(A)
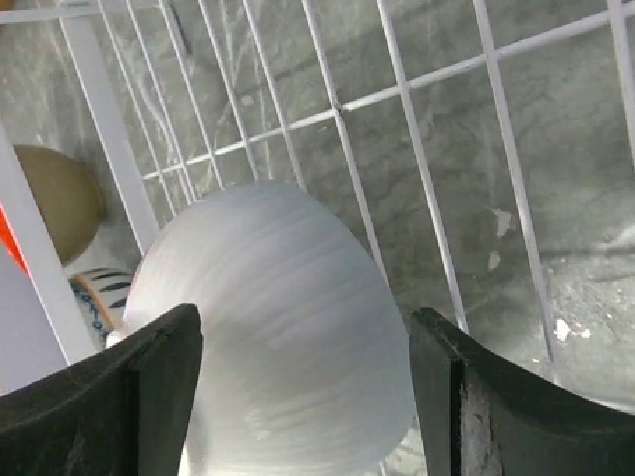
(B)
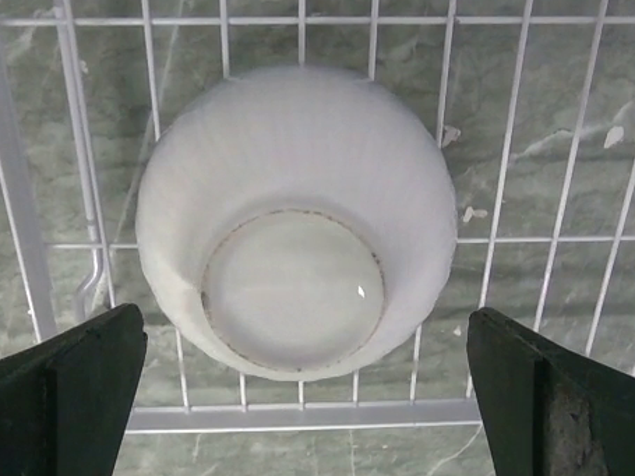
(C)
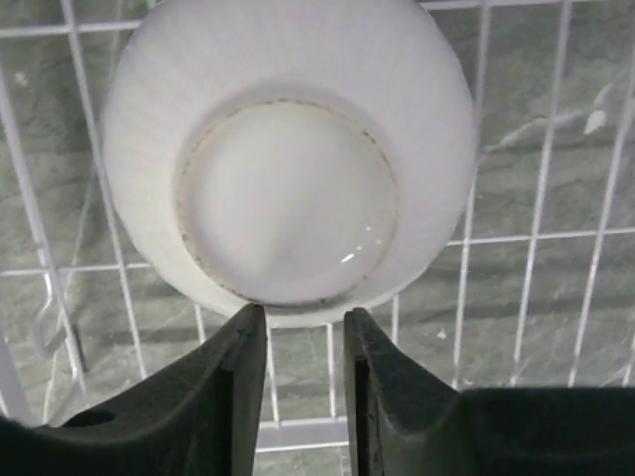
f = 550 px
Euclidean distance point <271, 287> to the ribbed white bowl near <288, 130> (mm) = 40
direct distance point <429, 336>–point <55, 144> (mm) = 198
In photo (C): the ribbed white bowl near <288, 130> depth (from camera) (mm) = 130
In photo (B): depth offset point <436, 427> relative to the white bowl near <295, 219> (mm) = 169
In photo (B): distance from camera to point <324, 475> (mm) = 335
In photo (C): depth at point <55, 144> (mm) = 235
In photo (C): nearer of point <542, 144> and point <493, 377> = point <542, 144>
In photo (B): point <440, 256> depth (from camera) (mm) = 179
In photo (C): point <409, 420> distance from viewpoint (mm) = 69
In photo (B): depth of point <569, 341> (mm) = 299
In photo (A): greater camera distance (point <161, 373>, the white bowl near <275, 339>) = white bowl near <275, 339>
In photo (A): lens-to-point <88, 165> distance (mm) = 476
